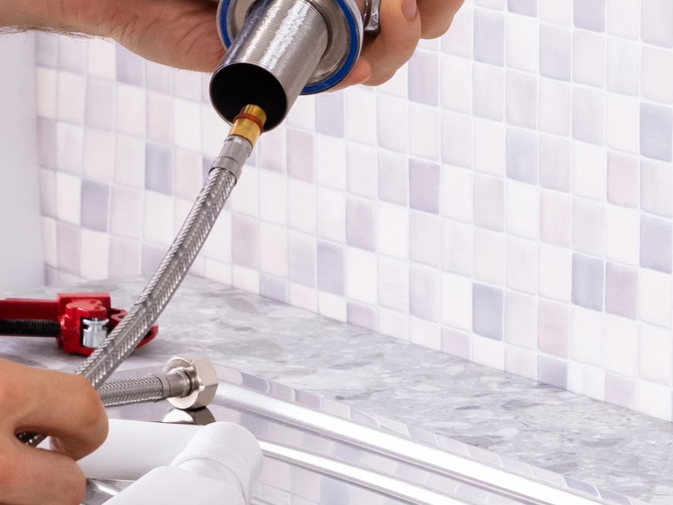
(1) What distance is the white plastic pipe at <178, 481> from the camera at (meters)? Return JSON.
Solution: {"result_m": 1.3}
(2) Depth estimate for the spot at pixel <317, 417>, please. [meters] Return JSON.
Solution: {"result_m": 1.5}
(3) Please tell me the depth of the spot at pixel <460, 262> as seen from the camera. [meters] Return JSON.
Solution: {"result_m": 1.6}
(4) How far would I have to move to get from the white plastic pipe at <178, 481> to the spot at pixel <460, 262> in a straight line (meters)? Return JSON.
Solution: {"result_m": 0.3}
(5) Estimate depth: the spot at pixel <527, 169>. [meters] Return JSON.
Solution: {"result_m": 1.5}
(6) Does the spot at pixel <392, 460> fall at a range of less than 3 m from the camera? Return JSON.
Solution: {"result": true}
